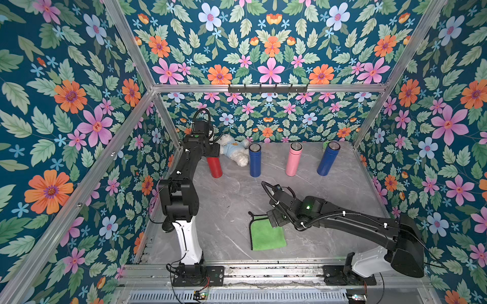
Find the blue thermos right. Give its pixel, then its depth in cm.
(328, 158), 96.7 cm
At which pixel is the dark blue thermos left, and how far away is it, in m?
(255, 153), 0.918 m
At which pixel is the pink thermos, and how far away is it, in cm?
(293, 158), 96.5 cm
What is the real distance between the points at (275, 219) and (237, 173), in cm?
47.0
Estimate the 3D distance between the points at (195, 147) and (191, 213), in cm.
22.5
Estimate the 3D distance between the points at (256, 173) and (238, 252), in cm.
41.5
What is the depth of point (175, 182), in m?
0.55
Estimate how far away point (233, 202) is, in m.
0.96
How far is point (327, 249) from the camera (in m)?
0.82
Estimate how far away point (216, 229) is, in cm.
87.9
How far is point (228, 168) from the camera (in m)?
1.10
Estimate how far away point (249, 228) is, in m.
0.86
